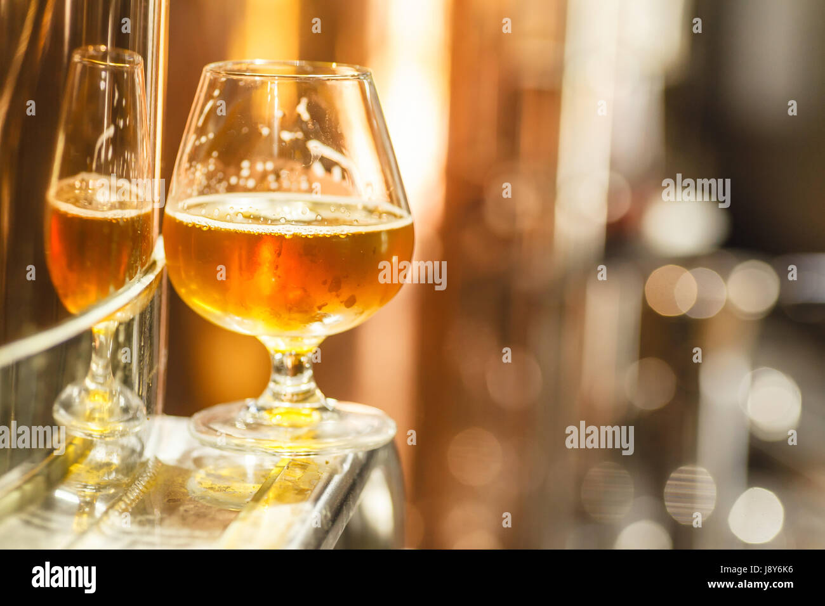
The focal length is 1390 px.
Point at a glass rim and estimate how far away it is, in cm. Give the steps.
Position in the image: (285, 67)
Endpoints: (205, 67), (371, 73)
Size in the image = sqrt((371 - 205)^2 + (73 - 67)^2) = 166 px
True size ≈ 5.3 cm
Distance = focal length * true size / size in the image = 1390 * 5.3 / 166 = 44.4 cm
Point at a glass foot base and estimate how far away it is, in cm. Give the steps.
Position in the image: (294, 428)
Endpoints: (190, 426), (395, 430)
Size in the image = sqrt((395 - 190)^2 + (430 - 426)^2) = 205 px
True size ≈ 6.6 cm
Distance = focal length * true size / size in the image = 1390 * 6.6 / 205 = 44.8 cm
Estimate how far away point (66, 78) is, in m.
0.37
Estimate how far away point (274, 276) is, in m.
0.43
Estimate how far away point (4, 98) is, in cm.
35.1
